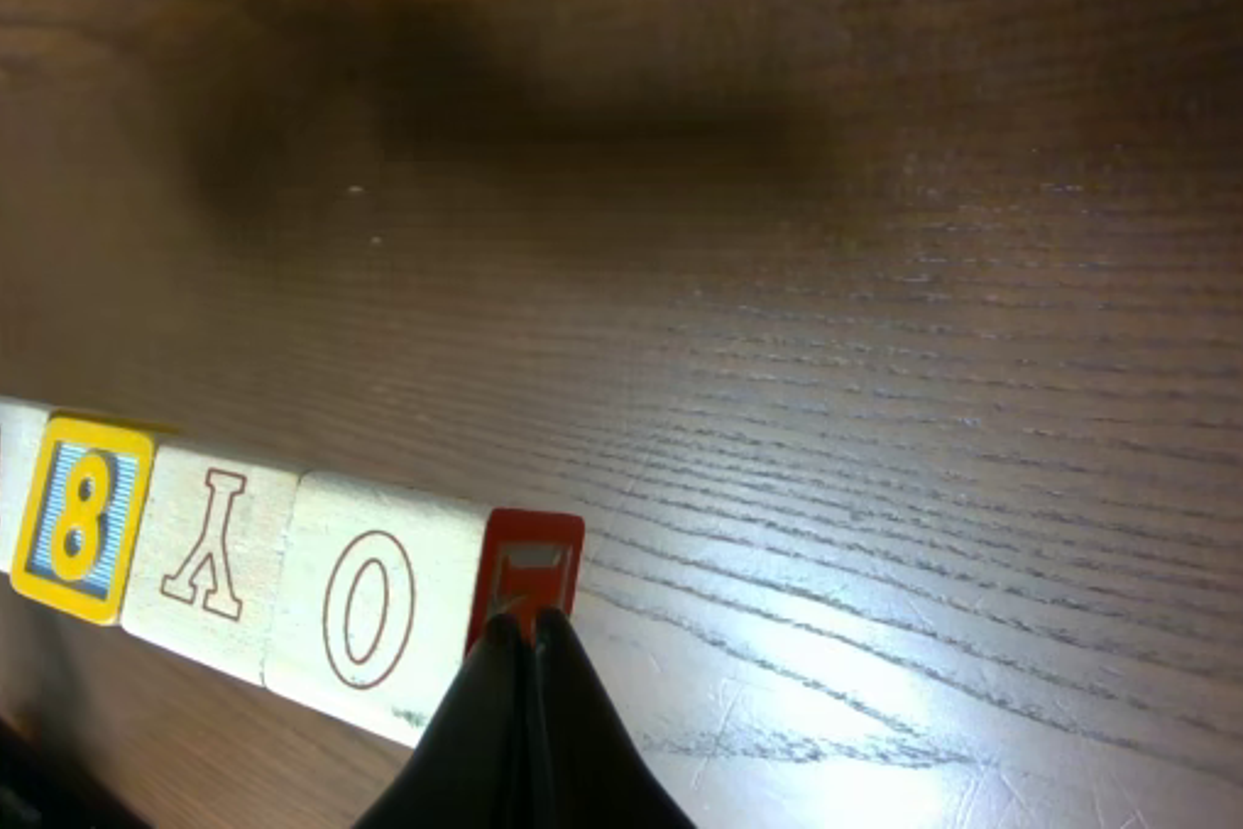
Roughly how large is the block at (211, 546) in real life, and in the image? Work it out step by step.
True size ~ 3.1 cm
Edge pixels: (191, 656), (229, 454)
Apparent size = sqrt((229 - 191)**2 + (656 - 454)**2) = 206 px
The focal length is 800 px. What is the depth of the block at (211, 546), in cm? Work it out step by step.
Depth = focal length * true size / apparent size = 800 * 3.1 / 206 = 12.0 cm
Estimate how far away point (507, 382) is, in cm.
23.2
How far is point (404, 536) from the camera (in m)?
0.107
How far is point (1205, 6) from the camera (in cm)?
13.7
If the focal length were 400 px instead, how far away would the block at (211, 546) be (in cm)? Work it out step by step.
Depth = focal length * true size / apparent size = 400 * 3.1 / 206 = 6.0 cm
